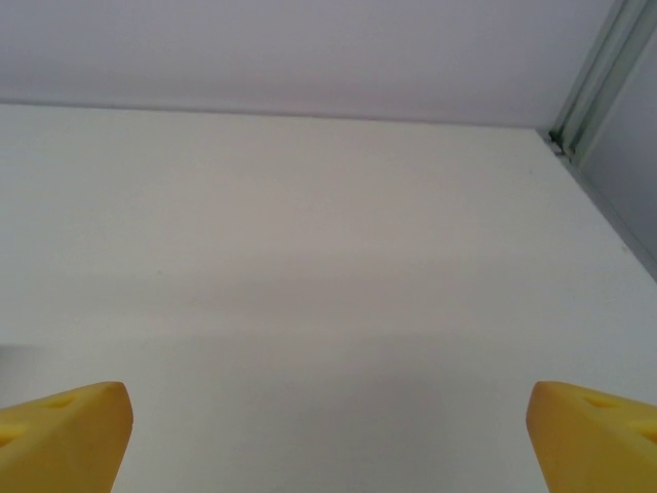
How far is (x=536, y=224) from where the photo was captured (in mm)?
331

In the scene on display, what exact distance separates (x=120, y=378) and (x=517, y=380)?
0.223 meters

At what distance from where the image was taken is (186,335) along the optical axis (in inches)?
9.43

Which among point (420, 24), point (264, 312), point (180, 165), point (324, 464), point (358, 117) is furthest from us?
point (358, 117)

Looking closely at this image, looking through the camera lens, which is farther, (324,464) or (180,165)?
(180,165)

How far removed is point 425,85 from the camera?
48.2 centimetres

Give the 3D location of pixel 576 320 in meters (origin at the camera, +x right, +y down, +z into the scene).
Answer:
(0.162, 0.049, 0.262)

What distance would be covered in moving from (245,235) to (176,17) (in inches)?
10.95

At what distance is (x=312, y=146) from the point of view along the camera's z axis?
1.312 feet

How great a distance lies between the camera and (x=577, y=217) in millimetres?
341

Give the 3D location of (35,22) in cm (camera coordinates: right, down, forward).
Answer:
(-31.0, -23.5, 41.8)

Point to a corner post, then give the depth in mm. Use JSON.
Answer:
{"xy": [590, 86], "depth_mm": 467}

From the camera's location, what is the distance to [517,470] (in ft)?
0.637

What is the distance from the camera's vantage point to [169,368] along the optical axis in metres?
0.224

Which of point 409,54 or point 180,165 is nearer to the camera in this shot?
point 180,165

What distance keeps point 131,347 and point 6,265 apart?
0.400 ft

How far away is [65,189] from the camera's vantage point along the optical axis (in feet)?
1.091

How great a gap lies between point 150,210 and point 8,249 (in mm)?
98
